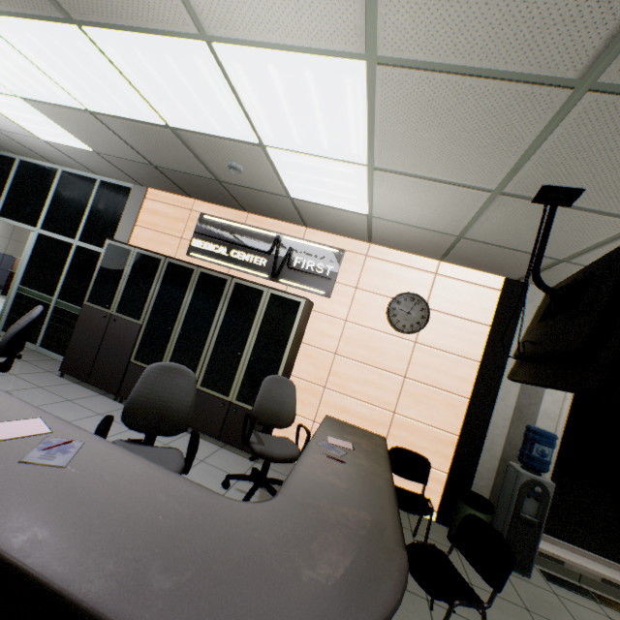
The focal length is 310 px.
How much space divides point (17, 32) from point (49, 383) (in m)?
3.98

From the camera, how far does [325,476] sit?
2.46 m

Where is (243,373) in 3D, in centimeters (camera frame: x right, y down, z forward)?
(-88, 84, 411)

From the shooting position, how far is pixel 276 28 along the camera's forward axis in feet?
5.32

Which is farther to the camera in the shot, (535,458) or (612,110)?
(535,458)

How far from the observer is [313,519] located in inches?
72.8

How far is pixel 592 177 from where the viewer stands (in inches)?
76.2

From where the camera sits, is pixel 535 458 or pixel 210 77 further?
pixel 535 458

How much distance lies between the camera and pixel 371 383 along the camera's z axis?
170 inches

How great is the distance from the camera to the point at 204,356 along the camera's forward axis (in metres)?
4.23

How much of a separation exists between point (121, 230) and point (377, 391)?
4995mm

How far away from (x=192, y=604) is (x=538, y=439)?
3.87 m

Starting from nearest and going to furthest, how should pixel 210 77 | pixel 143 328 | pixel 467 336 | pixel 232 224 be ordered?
pixel 210 77 → pixel 467 336 → pixel 143 328 → pixel 232 224

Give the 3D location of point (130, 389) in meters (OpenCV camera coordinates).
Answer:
(-2.54, 1.13, 4.38)

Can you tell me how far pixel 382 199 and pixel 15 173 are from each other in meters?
7.24

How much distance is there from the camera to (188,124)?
2.85 m

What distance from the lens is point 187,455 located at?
8.07ft

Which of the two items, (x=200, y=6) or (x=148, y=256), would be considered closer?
(x=200, y=6)

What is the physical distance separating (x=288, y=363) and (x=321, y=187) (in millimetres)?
2236

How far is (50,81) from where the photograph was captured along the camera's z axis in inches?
114

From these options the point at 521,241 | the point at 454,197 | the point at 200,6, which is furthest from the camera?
the point at 521,241

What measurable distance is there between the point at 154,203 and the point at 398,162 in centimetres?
450

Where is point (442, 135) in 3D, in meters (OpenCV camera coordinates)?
(0.85, -1.12, 1.99)
